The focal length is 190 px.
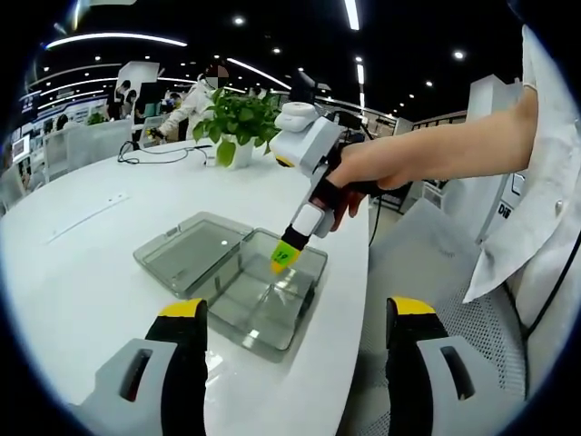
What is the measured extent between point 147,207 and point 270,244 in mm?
306

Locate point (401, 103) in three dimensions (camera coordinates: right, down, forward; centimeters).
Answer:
(303.8, -323.4, 410.1)

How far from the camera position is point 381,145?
168 millimetres

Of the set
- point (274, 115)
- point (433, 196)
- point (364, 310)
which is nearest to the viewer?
point (364, 310)

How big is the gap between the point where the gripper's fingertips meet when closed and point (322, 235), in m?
0.106

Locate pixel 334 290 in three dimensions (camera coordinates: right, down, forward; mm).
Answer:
(59, 109, 267)

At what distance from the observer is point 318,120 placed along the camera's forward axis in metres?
0.189

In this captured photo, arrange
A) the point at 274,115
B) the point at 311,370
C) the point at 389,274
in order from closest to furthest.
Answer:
the point at 311,370
the point at 389,274
the point at 274,115

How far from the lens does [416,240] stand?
27.5 cm

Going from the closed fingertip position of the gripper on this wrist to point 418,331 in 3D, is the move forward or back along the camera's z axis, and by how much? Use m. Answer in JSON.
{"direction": "back", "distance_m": 0.052}

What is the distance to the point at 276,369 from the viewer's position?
5.86 inches

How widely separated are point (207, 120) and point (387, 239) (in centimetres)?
68.2

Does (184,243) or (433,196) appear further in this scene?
(433,196)

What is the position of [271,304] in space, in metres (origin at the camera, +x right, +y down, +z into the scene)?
(-0.029, 0.111, 0.224)

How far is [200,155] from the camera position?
0.776m

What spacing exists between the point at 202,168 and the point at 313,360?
67.3cm

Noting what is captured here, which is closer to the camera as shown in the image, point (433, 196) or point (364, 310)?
point (364, 310)

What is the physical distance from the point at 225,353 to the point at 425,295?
0.809ft

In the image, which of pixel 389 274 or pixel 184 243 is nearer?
pixel 184 243

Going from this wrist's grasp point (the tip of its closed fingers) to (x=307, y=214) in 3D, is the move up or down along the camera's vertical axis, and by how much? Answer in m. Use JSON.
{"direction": "up", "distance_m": 0.061}

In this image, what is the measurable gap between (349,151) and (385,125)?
19.427 ft

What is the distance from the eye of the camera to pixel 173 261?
0.699ft

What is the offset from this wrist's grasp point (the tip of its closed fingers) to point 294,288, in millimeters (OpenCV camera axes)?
(-4, 41, 139)

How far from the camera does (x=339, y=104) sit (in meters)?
4.918

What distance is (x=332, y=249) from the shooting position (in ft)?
1.181

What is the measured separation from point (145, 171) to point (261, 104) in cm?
48.1

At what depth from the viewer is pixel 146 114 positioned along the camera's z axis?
2302mm
